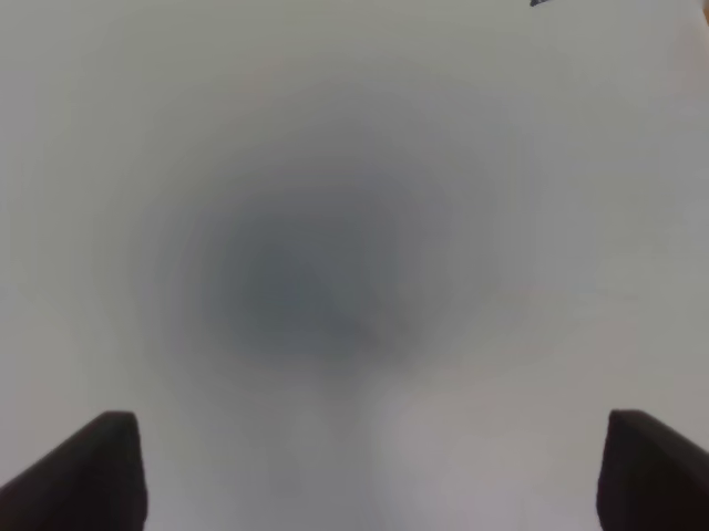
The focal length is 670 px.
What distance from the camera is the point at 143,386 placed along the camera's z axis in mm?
401

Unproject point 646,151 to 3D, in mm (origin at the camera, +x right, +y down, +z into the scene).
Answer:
(174, -66, 404)

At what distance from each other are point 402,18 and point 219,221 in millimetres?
163

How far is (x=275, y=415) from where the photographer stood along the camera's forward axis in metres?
0.400

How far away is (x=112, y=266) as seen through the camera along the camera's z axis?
40.2 centimetres

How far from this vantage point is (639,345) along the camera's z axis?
15.78 inches

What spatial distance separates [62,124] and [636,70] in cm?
34.3

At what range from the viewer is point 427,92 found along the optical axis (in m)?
0.404

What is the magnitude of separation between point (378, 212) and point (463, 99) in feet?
0.279

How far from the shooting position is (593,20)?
406 mm

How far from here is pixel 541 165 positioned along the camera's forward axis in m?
0.404

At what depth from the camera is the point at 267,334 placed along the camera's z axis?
0.401 meters

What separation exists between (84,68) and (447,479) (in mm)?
325

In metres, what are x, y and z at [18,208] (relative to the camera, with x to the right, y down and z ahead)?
(-0.198, -0.032, 0.403)

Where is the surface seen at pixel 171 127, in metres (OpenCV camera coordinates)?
(-0.108, -0.080, 0.404)

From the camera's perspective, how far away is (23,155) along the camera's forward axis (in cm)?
40.4

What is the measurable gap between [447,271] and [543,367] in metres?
0.080

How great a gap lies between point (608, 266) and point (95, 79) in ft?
1.063
